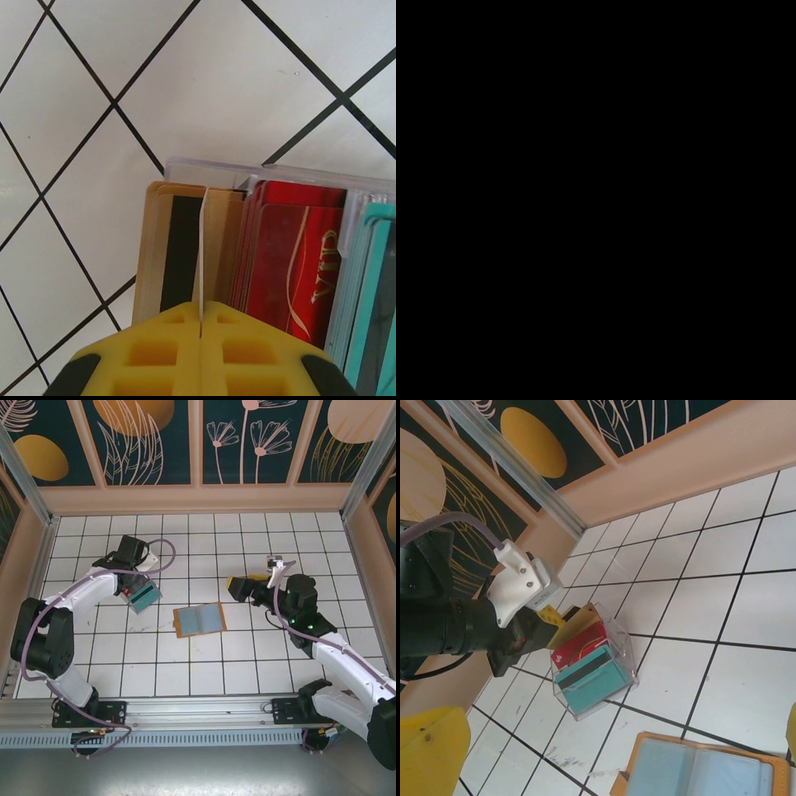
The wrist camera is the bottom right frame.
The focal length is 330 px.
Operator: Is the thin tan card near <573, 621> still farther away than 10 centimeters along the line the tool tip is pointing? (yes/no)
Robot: yes
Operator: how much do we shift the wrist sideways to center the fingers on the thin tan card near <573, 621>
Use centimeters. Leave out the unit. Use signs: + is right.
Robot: -7.0
